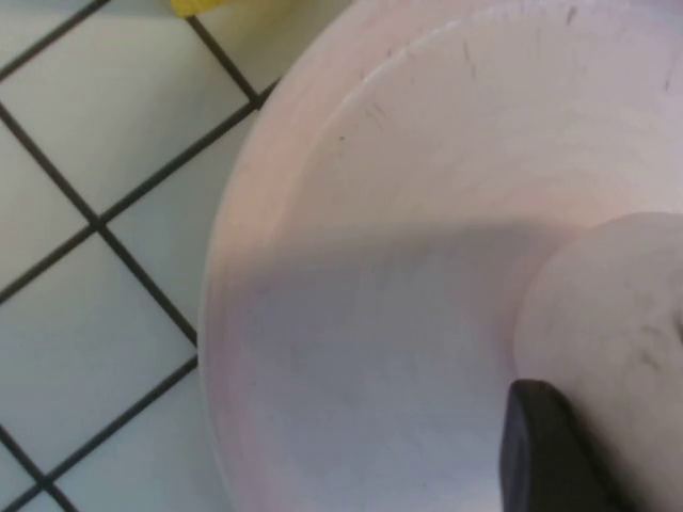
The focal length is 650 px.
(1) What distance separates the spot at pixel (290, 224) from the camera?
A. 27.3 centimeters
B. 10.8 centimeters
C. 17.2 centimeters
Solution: C. 17.2 centimeters
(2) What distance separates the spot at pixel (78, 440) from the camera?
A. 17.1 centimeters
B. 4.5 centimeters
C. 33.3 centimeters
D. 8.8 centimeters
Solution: A. 17.1 centimeters
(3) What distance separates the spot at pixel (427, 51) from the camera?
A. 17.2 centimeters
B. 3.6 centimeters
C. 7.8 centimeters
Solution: A. 17.2 centimeters
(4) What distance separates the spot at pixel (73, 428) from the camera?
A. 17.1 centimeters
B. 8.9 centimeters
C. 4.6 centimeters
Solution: A. 17.1 centimeters
